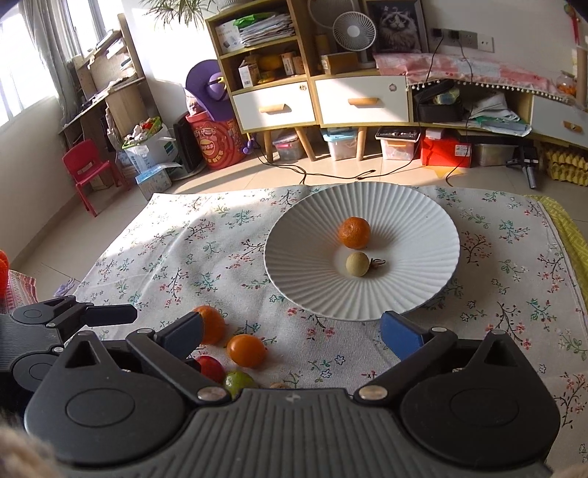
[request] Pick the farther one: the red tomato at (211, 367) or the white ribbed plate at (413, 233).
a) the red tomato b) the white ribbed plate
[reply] b) the white ribbed plate
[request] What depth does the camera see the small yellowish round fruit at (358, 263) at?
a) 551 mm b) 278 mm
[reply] b) 278 mm
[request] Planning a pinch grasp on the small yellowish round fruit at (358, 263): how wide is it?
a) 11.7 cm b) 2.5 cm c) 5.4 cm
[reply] b) 2.5 cm
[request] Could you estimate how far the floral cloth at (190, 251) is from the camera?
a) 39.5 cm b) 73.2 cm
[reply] a) 39.5 cm
